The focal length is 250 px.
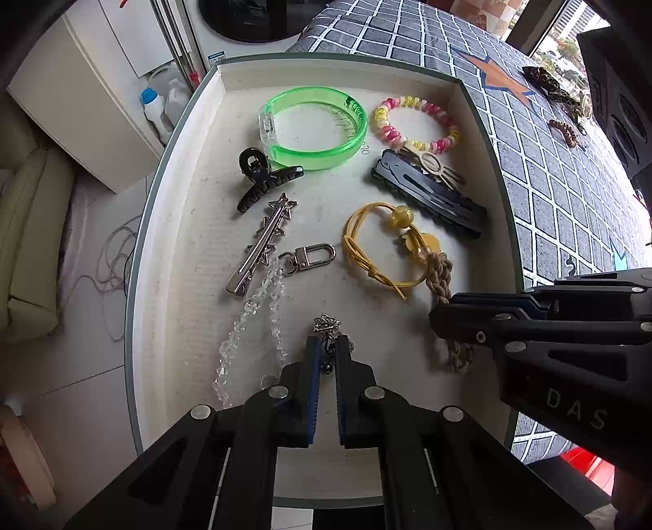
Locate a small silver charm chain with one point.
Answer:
(326, 326)

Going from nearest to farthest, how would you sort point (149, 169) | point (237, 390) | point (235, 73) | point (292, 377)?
point (292, 377) < point (237, 390) < point (235, 73) < point (149, 169)

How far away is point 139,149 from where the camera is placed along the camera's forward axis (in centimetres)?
62.3

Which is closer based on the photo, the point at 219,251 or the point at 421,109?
the point at 219,251

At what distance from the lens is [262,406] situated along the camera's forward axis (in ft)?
0.239

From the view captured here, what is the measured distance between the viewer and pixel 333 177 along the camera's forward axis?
0.150 m

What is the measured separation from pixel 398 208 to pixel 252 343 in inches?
4.40

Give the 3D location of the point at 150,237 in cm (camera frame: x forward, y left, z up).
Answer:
(11.4, 10.0, 2.3)

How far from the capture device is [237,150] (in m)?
0.154

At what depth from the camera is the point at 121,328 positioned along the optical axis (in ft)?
2.117

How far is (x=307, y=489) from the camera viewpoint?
0.375 ft

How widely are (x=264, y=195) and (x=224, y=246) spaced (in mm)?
39

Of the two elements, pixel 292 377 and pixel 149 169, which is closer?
pixel 292 377

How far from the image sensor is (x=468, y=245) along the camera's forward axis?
147 millimetres

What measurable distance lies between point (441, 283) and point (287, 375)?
9.6 cm

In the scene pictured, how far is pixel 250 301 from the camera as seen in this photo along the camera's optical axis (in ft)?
0.423

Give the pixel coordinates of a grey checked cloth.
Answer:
[571,171]

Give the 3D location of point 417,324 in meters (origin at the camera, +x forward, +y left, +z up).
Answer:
(0.136, -0.050, -0.026)

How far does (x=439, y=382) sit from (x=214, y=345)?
0.435ft

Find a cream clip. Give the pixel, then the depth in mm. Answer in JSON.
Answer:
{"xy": [432, 163], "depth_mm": 153}
